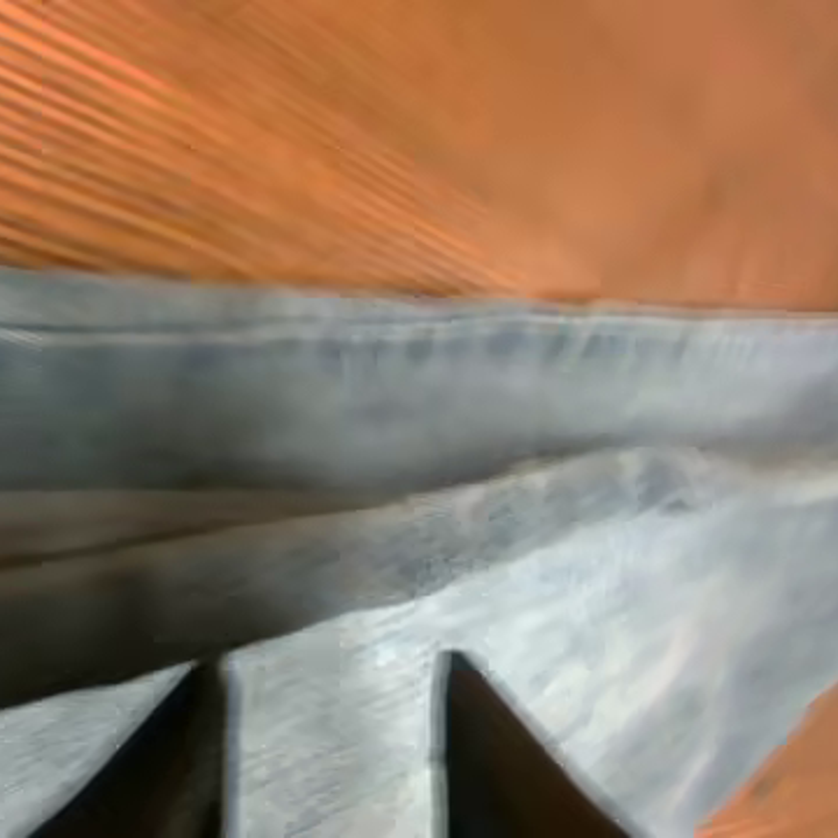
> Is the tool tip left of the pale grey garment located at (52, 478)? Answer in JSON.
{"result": false}
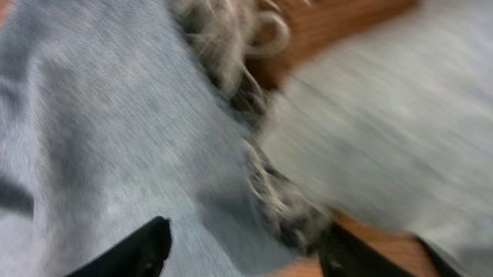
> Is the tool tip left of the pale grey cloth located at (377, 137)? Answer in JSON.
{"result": true}
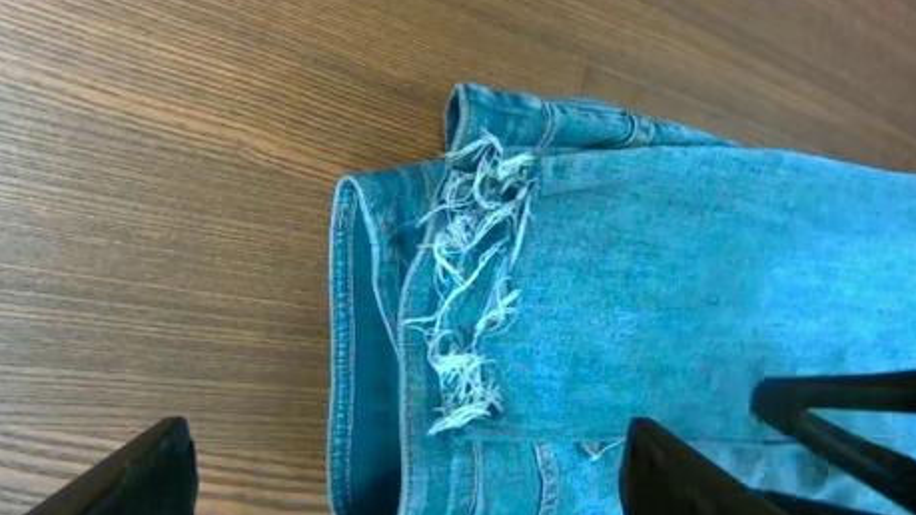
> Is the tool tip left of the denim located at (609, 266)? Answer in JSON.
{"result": true}
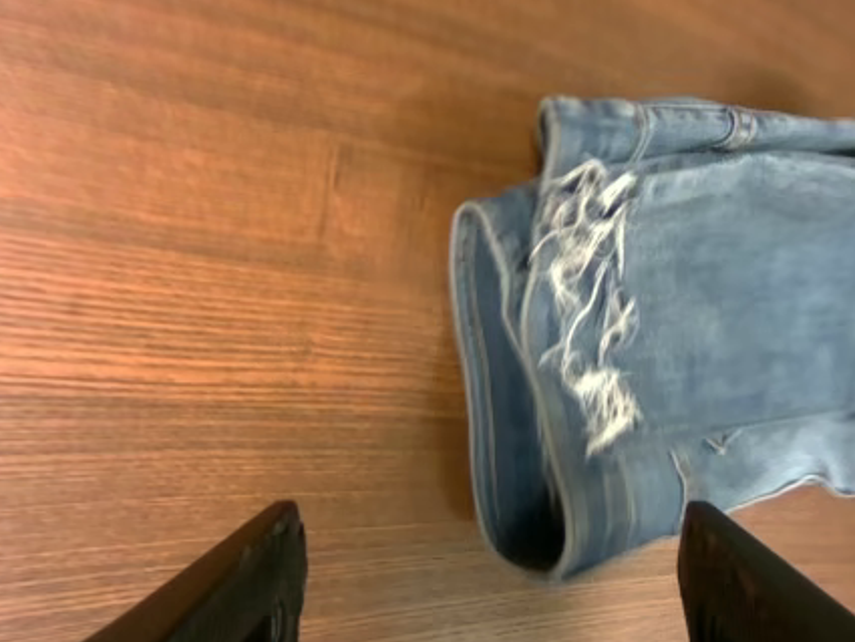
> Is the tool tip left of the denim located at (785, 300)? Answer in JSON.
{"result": true}
